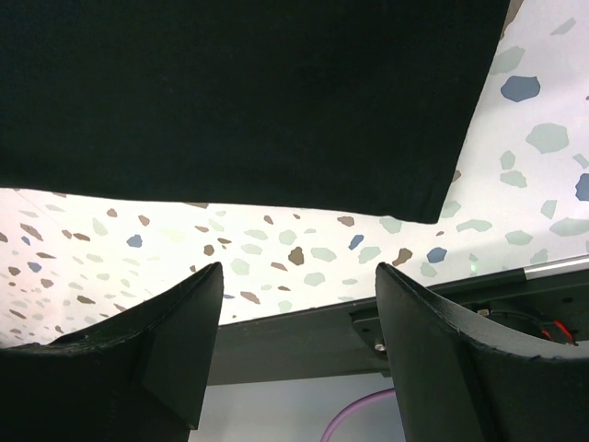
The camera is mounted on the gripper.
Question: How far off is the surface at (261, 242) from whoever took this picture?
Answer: 10.2 inches

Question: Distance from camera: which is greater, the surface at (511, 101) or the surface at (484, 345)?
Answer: the surface at (511, 101)

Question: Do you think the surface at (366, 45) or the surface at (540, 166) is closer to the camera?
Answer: the surface at (366, 45)

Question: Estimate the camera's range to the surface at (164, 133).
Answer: 8.0 inches

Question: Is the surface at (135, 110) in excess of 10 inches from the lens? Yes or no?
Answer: no

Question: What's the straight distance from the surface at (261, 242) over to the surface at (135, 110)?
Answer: 4.6 inches

